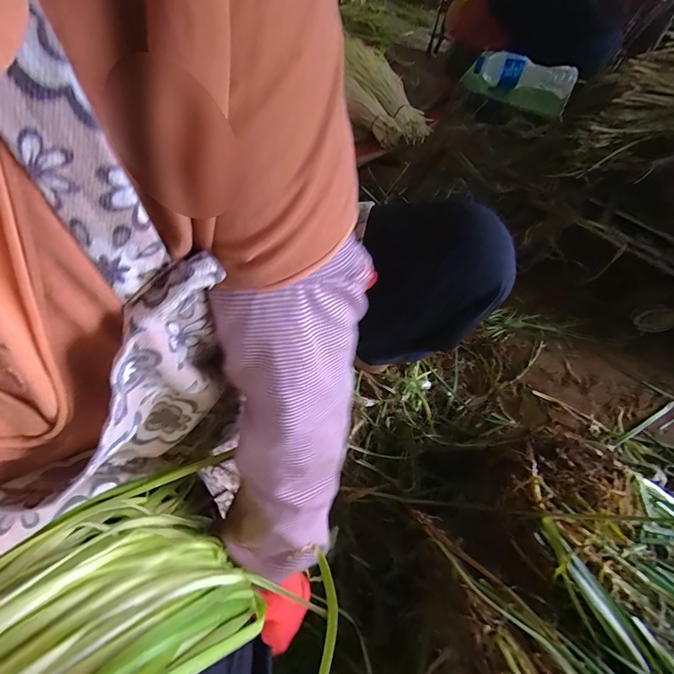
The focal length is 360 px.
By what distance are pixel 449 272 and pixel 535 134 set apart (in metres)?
1.101

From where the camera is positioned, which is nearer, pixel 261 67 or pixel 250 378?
pixel 261 67

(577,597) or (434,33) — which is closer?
(577,597)

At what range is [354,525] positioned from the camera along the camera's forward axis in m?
0.568

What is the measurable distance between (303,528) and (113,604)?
0.391 feet

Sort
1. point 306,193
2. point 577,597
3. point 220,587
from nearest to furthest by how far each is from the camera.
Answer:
1. point 306,193
2. point 220,587
3. point 577,597

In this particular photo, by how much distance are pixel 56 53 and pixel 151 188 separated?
37mm

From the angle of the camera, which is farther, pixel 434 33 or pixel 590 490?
pixel 434 33

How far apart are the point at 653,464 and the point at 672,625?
45.2cm

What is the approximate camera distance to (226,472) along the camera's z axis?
1.393ft

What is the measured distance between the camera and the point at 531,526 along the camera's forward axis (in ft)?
1.358

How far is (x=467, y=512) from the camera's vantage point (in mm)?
456

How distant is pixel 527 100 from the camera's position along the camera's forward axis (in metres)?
0.777

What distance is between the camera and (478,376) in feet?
2.499

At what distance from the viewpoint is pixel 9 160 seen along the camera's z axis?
0.100 metres

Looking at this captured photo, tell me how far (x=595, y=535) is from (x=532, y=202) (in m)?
0.646

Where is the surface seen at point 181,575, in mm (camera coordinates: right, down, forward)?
(-98, 149, 228)

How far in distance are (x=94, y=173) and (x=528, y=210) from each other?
900 mm

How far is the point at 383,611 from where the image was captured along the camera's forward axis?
47.9cm

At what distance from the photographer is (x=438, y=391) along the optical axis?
2.298 feet

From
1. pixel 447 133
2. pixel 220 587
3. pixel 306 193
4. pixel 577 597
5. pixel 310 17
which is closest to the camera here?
pixel 310 17

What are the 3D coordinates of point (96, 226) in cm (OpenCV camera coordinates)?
(-7.8, -3.6, 11.8)

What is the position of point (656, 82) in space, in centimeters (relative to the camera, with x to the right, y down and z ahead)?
(64.2, -51.2, 73.0)
